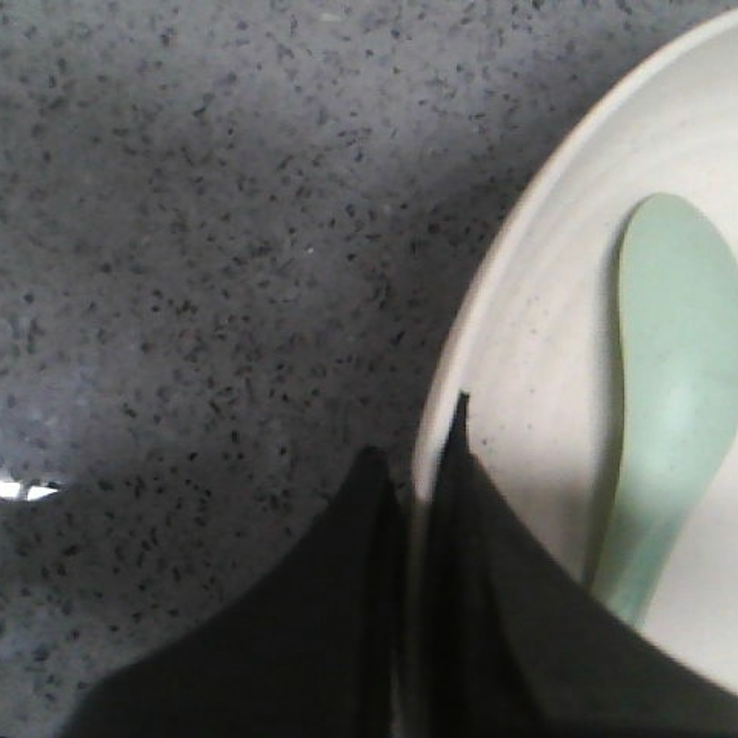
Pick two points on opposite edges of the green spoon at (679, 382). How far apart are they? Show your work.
Physical span ≈ 8.3 cm
Opposite edges: (665, 560), (694, 207)
Apparent span = sqrt((694 - 665)^2 + (560 - 207)^2) = 354 px
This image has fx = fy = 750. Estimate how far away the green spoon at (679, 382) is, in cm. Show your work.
Distance = focal length * physical span / apparent span = 750 * 8.3 / 354 = 17.6 cm
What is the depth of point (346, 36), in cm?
17.3
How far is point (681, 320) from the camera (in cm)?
17.8
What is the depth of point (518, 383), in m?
0.156
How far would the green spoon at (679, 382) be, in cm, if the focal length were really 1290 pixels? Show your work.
Distance = focal length * physical span / apparent span = 1290 * 8.3 / 354 = 30.2 cm
